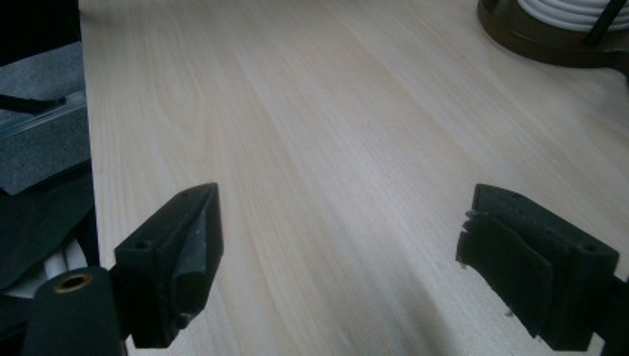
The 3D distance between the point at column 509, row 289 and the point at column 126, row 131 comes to 21.4 centimetres.
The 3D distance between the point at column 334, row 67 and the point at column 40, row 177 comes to 119.1 centimetres.
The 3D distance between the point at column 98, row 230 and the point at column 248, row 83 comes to 12.2 centimetres.
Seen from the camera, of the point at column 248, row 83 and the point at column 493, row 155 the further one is the point at column 248, row 83.
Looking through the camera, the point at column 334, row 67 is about 21.1 centimetres away.
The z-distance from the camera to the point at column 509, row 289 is 7.8 centimetres.
